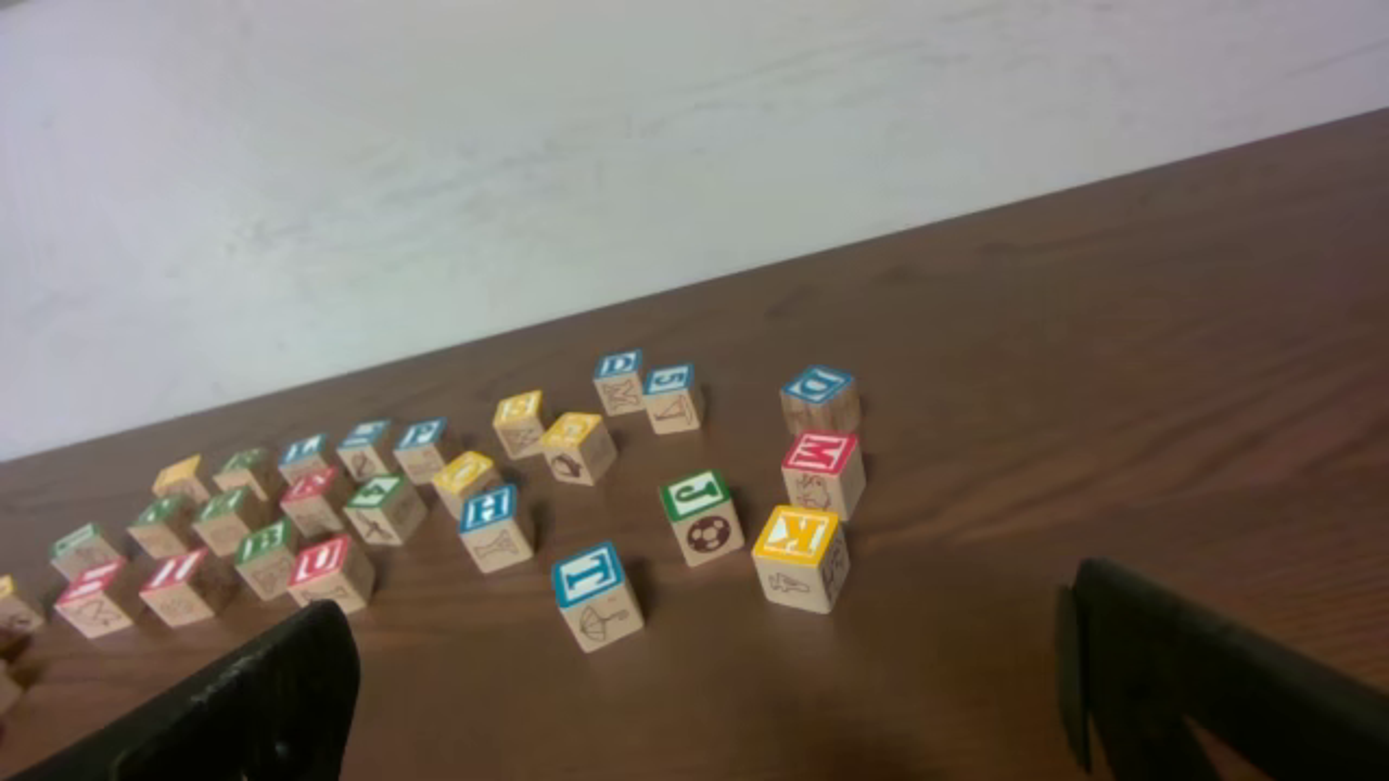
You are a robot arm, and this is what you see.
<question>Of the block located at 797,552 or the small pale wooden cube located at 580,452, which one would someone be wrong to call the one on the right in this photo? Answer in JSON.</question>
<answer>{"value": "the small pale wooden cube"}</answer>
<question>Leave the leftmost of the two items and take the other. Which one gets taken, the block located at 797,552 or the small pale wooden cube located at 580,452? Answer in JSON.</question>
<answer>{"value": "the block"}</answer>
